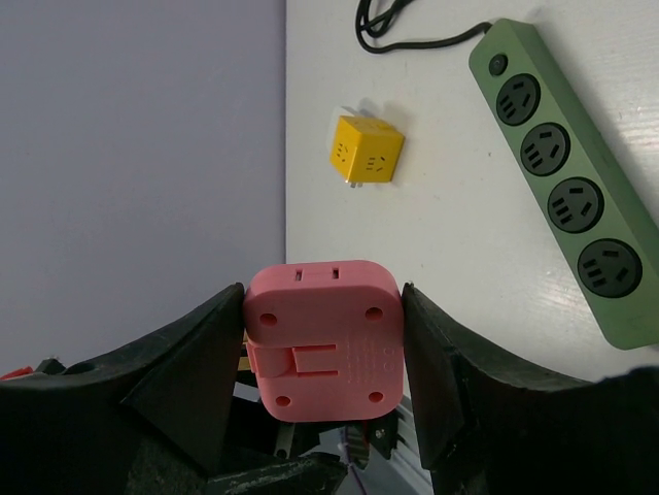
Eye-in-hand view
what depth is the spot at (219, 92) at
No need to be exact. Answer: ~72 centimeters
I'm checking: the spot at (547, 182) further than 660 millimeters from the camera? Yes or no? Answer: no
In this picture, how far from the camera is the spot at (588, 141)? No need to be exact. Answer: ~26 centimeters
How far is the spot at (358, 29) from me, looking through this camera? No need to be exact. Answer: ~51 centimeters
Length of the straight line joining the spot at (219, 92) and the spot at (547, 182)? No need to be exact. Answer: ~62 centimeters
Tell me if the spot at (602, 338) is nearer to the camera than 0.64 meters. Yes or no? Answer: yes
